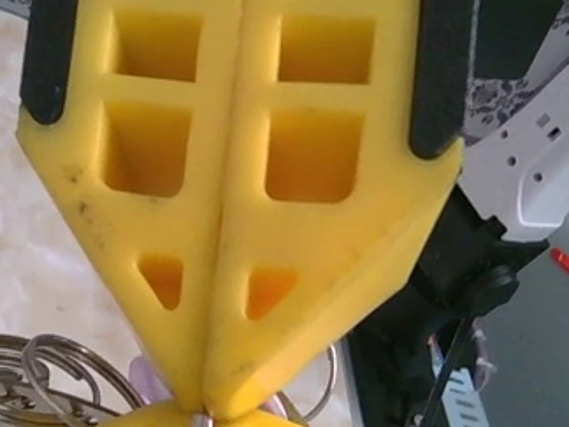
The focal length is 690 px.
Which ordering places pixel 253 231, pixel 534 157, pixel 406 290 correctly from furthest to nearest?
1. pixel 406 290
2. pixel 534 157
3. pixel 253 231

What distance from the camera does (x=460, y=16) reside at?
7.7 centimetres

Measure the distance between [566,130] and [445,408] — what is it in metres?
0.233

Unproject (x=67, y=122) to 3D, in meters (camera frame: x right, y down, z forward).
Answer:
(-0.025, -0.010, 0.077)

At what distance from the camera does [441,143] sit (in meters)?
0.076

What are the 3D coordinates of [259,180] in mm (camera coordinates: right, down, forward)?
(-3, -4, 76)

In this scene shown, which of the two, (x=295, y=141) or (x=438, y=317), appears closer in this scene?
(x=295, y=141)

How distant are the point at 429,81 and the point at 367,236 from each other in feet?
0.059

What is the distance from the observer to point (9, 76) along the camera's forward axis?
521 mm

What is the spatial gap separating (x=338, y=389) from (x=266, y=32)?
443 millimetres

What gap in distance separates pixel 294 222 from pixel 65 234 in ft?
1.326

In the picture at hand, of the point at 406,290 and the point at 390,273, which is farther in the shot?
the point at 406,290

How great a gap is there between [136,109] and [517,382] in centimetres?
59.1

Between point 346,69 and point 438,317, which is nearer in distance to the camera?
point 346,69

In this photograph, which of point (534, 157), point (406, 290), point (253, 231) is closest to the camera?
point (253, 231)

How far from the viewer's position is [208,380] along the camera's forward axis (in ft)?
0.246

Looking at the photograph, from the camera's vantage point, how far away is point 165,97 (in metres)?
0.077

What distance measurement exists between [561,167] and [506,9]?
32.3 cm

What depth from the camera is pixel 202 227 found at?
7.6cm

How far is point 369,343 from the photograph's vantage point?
0.527 metres

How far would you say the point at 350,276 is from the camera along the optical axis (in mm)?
76

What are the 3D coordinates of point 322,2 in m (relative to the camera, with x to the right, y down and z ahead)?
(0.004, -0.024, 0.078)

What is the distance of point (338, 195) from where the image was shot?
3.31 inches
